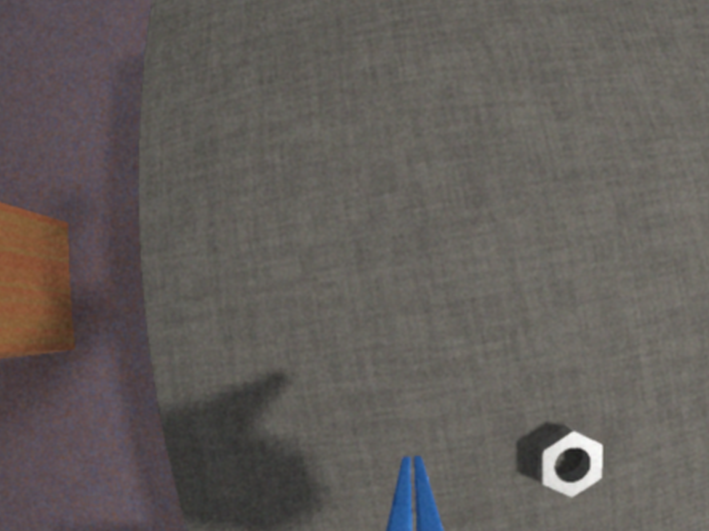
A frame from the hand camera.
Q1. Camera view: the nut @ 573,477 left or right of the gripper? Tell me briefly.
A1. My answer: right.

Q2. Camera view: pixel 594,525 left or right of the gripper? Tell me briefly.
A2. My answer: right.

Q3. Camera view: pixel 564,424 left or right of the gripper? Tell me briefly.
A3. My answer: right.

